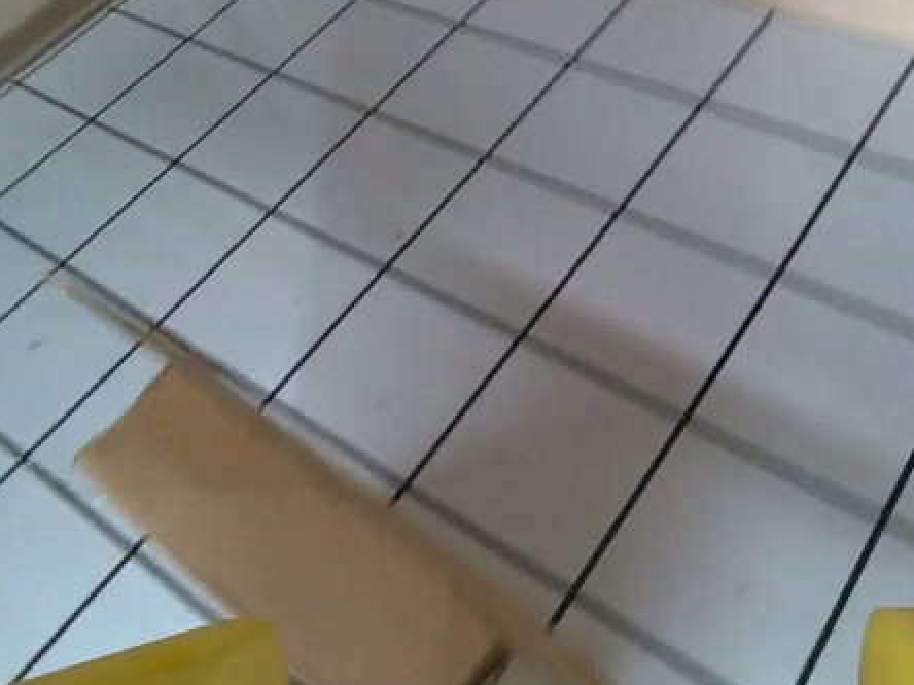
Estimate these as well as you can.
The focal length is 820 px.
> What's the remaining forward stroke to the plain brown cardboard paper box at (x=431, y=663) in inches? Number only.
3.1
> how far left right up down to get on the plain brown cardboard paper box
(in inches) Number only. Use signs: + is right and up.
[-1.3, -3.4]
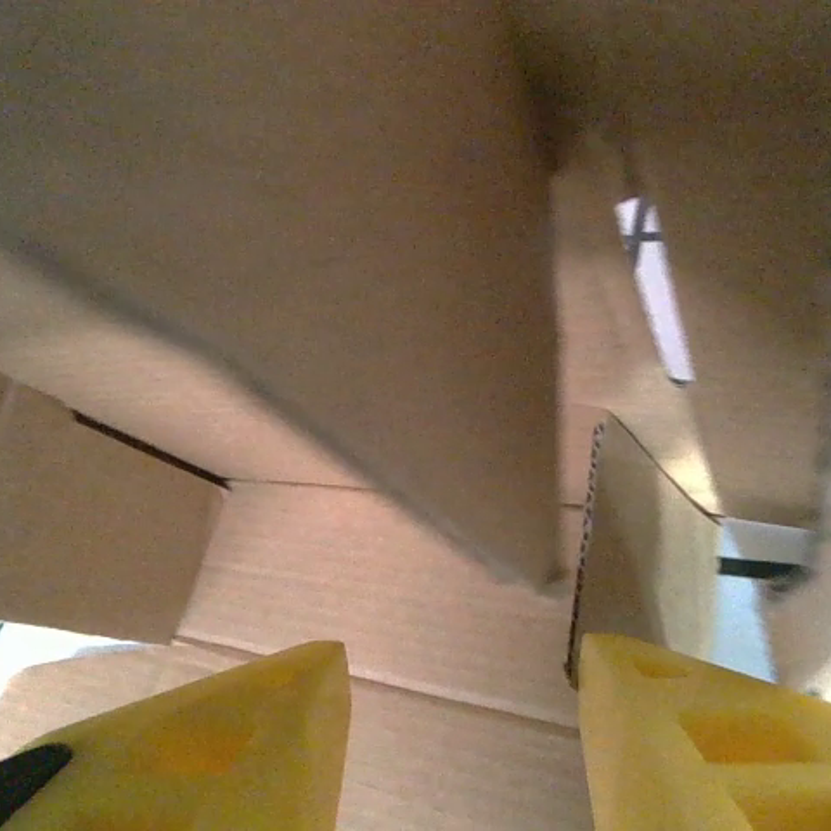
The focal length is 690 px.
> What's the remaining forward stroke to the cardboard at (x=433, y=762) in inches? Number only.
1.2
> how far left right up down to get on the cardboard at (x=433, y=762)
(in inches) Number only. Positive means right and up.
[-0.2, -2.3]
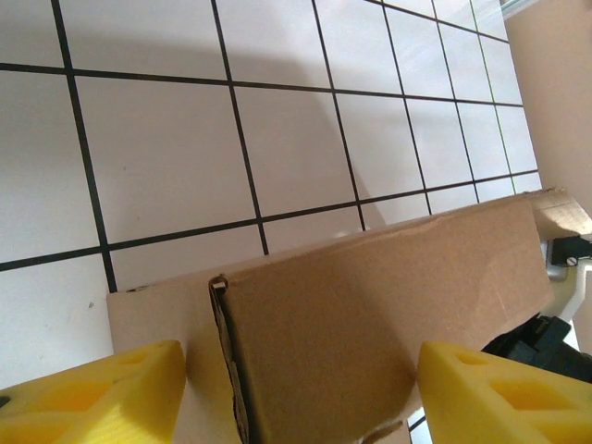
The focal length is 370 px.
> What's the remaining forward stroke to the plain brown cardboard paper box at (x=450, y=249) in inches? Number only.
1.2
> how far left right up down to get on the plain brown cardboard paper box
(in inches) Number only. Positive means right and up.
[+1.8, +0.6]
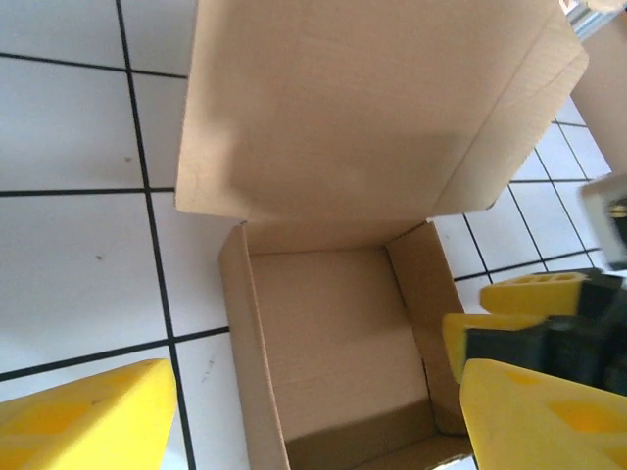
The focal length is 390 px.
> What's the remaining forward stroke to the plain brown cardboard paper box at (x=347, y=121) in inches? Number only.
5.3
> how far left right up down to get on the plain brown cardboard paper box at (x=347, y=121)
(in inches) Number only. Use signs: + is right and up.
[+0.6, +1.5]
